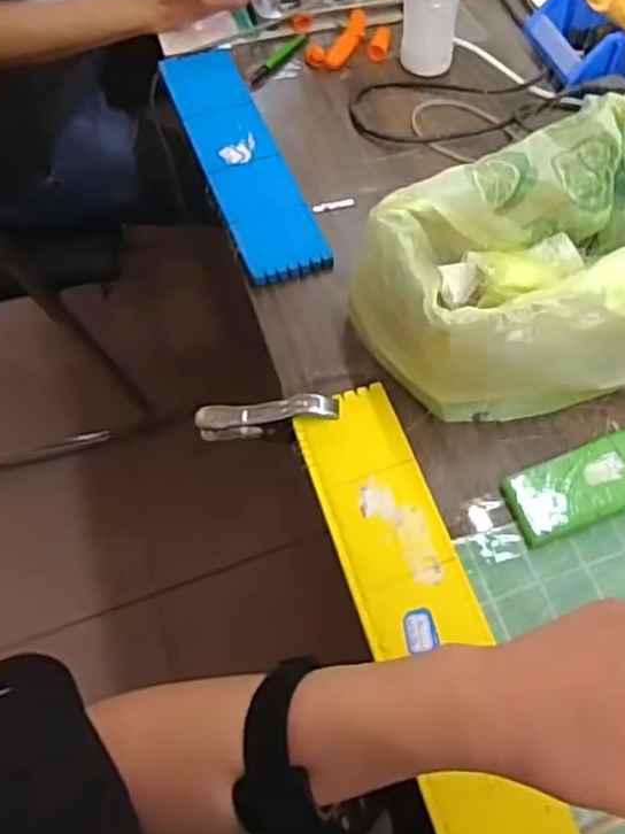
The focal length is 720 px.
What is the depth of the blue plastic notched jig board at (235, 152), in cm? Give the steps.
Edges: (194, 54), (296, 279)
Physical size ≈ 25.7 cm
Size in the image = √((296 - 194)² + (279 - 54)²) = 247 px
Depth = focal length · physical size / size in the image = 720 · 25.7 / 247 = 74.9 cm
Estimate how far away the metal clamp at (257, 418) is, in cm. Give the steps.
Edges: (195, 426), (338, 409)
Physical size ≈ 11.9 cm
Size in the image = √((338 - 195)² + (426 - 409)²) = 144 px
Depth = focal length · physical size / size in the image = 720 · 11.9 / 144 = 59.5 cm
